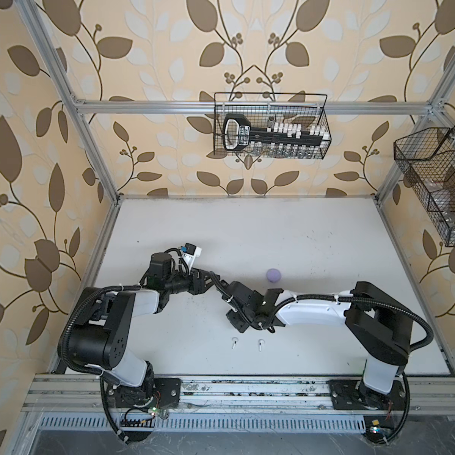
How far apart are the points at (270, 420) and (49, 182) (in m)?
0.915
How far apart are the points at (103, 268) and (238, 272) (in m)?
0.492
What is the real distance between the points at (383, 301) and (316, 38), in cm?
72.5
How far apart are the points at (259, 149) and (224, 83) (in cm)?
23.7
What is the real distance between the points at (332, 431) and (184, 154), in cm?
98.8
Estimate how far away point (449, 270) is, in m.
0.881
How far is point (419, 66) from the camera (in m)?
0.845
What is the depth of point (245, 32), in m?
0.783
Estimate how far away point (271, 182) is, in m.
1.207
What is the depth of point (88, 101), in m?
0.936
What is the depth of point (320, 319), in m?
0.536
